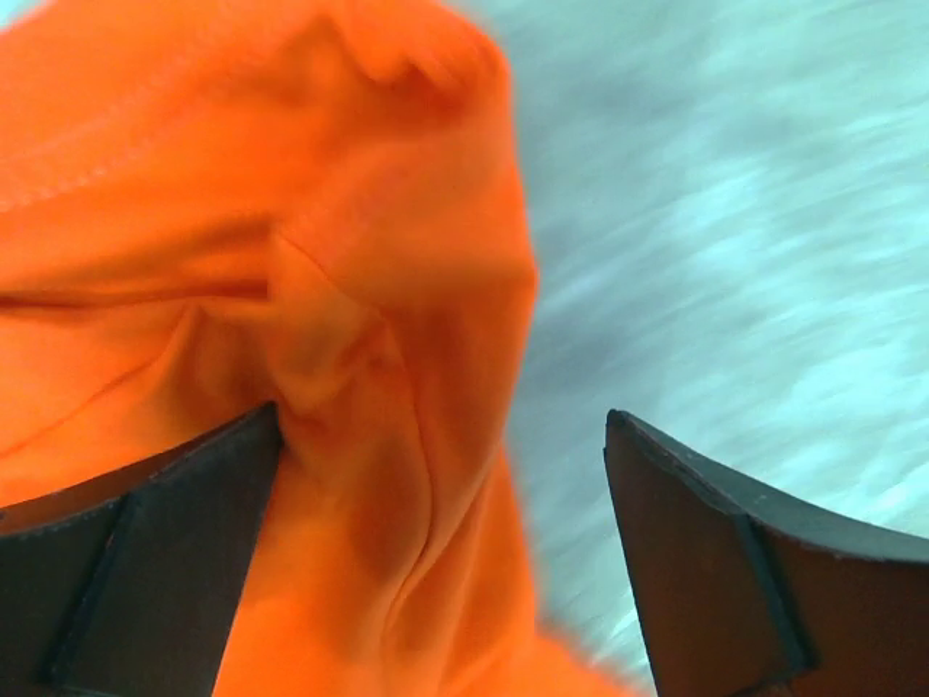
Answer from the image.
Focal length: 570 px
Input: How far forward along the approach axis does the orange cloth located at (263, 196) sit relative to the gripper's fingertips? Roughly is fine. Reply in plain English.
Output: 2 cm ahead.
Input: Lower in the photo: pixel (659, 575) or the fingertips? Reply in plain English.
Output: Pixel (659, 575) is lower in the photo.
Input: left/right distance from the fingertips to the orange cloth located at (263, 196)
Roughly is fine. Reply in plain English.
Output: Roughly 4 cm left.
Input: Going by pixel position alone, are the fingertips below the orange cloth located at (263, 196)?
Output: Yes.
